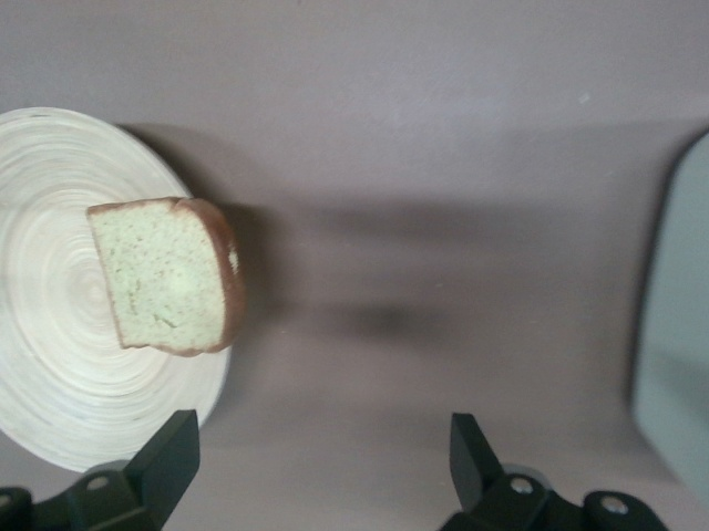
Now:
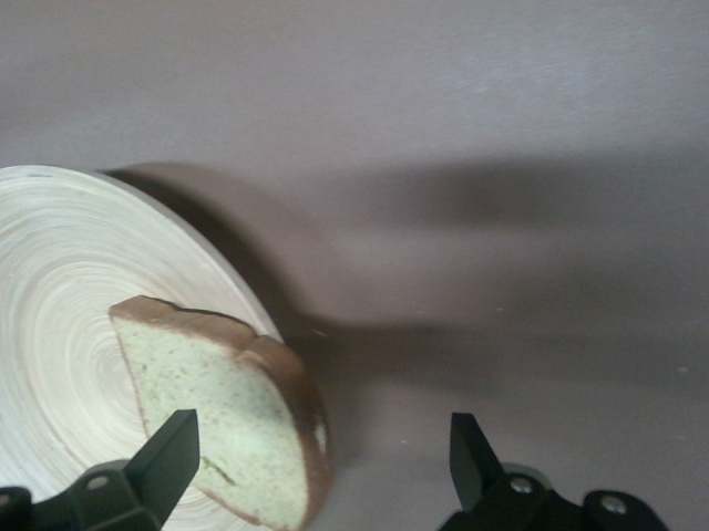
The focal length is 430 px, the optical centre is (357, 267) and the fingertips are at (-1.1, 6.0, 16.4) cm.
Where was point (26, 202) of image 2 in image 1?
[25, 140]
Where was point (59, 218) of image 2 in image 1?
[49, 152]
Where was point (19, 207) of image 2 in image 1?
[19, 144]
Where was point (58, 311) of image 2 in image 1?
[40, 234]
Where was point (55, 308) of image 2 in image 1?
[38, 232]
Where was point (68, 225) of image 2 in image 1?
[55, 158]
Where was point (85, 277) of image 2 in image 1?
[65, 203]
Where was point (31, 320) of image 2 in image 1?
[17, 243]
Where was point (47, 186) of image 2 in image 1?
[43, 124]
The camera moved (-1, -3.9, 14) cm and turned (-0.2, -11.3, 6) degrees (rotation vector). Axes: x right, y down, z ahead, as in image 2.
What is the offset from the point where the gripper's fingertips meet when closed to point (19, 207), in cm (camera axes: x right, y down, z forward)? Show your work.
In image 1: (19, 144)
Lens distortion: small
With the camera's turn undone = (19, 144) rotated by (0.2, 11.3, -6) degrees = (130, 185)
Parallax in x = 130 − 19 = 111 px
Pixels from centre = 130 − 357 = -227 px
Depth = (focal length × move right − pixels from centre × move ahead) ÷ parallax = (430 × (-1) − (-227) × 14) ÷ 111 = (-430 − (-3178)) ÷ 111 = 2748 ÷ 111 = 24.8 cm
Right of the camera ≈ -19.7 cm
Down from the camera ≈ -3.5 cm
Offset = (right, down, depth) − fingertips = (-19.7, -3.5, 24.8) − (-1.1, 6.0, 16.4) = (-18.6, -9.5, 8.4) cm
Between the fingers? no
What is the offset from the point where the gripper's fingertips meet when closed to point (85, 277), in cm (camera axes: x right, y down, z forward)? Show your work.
In image 1: (65, 203)
Lens distortion: small
With the camera's turn undone = (65, 203) rotated by (0.2, 11.3, -6) degrees = (171, 232)
Parallax in x = 171 − 85 = 86 px
Pixels from centre = 171 − 357 = -186 px
Depth = (focal length × move right − pixels from centre × move ahead) ÷ parallax = (430 × (-1) − (-186) × 14) ÷ 86 = (-430 − (-2604)) ÷ 86 = 2174 ÷ 86 = 25.3 cm
Right of the camera ≈ -16.2 cm
Down from the camera ≈ 0.6 cm
Offset = (right, down, depth) − fingertips = (-16.2, 0.6, 25.3) − (-1.1, 6.0, 16.4) = (-15.1, -5.4, 8.9) cm
Between the fingers? no
